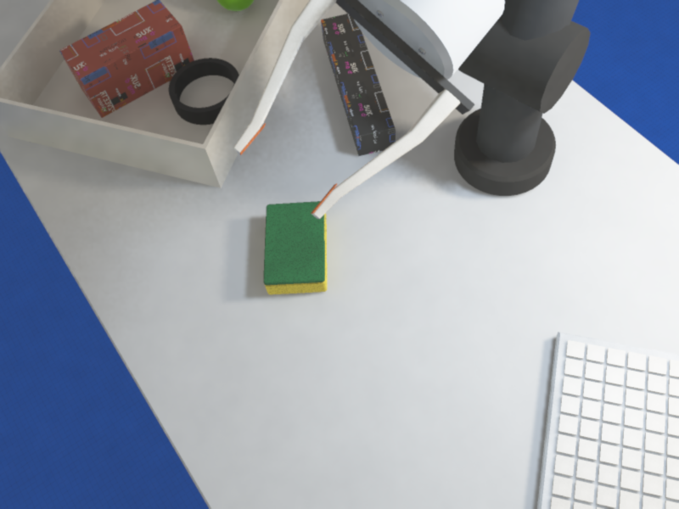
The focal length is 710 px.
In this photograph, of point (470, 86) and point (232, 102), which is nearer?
point (232, 102)

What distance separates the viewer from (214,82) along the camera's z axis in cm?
92.1

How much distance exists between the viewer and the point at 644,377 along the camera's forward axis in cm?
67.0

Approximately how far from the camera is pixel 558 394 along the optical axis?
2.204 feet

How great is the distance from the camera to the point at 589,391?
0.667m

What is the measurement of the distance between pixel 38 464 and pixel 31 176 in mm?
887

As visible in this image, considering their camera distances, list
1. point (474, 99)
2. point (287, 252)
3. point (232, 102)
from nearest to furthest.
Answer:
point (287, 252), point (232, 102), point (474, 99)

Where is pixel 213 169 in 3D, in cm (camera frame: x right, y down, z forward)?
(-14.4, -9.7, 80.8)

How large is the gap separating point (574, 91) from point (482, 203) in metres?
0.203

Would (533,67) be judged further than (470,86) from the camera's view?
No

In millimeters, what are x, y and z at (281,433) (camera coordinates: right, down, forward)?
(-57, 175, 689)

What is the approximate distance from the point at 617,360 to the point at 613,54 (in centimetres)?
151.4

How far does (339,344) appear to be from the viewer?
730 millimetres

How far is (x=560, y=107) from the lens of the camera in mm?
858

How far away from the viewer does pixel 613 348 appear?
2.262 ft

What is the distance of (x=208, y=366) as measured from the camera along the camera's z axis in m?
0.730

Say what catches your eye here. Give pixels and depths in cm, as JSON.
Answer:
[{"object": "box", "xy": [358, 85], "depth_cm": 85.2}, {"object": "sponge", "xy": [294, 249], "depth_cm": 75.6}]

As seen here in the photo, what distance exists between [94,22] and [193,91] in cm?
20.9
